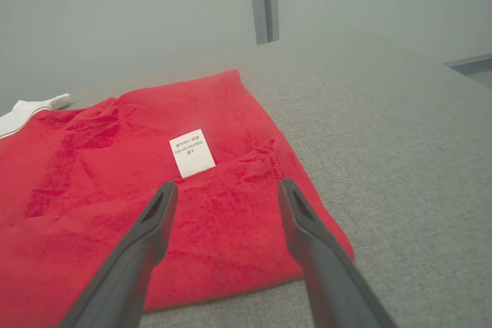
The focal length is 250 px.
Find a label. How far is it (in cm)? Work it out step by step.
Location: (192, 153)
Endpoints: (184, 134), (198, 171)
Size in pixels = √((198 − 184)² + (171 − 134)²) = 40 px
Real size ≈ 2.9 cm
Distance from the camera = focal length × real size / size in pixels = 250 × 2.9 / 40 = 18.1 cm
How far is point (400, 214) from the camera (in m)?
0.150
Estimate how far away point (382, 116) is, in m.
0.209
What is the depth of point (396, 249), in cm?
13.8
